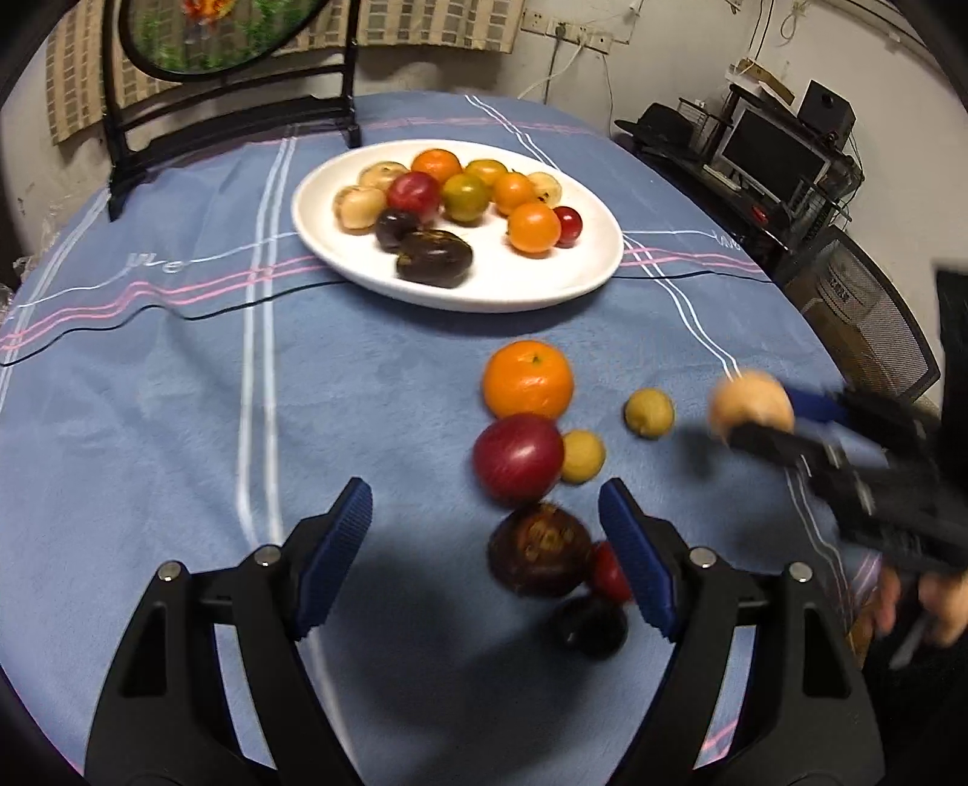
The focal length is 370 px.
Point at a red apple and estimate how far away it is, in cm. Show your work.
Location: (519, 458)
Opposite edges: (473, 473), (564, 445)
Apparent span = √((564 - 473)² + (473 - 445)²) = 95 px
Real span ≈ 3.8 cm
Depth = focal length × real span / apparent span = 370 × 3.8 / 95 = 14.8 cm
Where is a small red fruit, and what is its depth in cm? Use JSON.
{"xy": [608, 572], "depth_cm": 12.9}
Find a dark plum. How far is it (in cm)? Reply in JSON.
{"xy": [590, 626], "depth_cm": 11.7}
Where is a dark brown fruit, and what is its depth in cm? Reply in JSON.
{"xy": [539, 551], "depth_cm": 13.3}
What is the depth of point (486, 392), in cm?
17.7
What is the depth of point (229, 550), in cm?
12.2
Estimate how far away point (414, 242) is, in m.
0.21
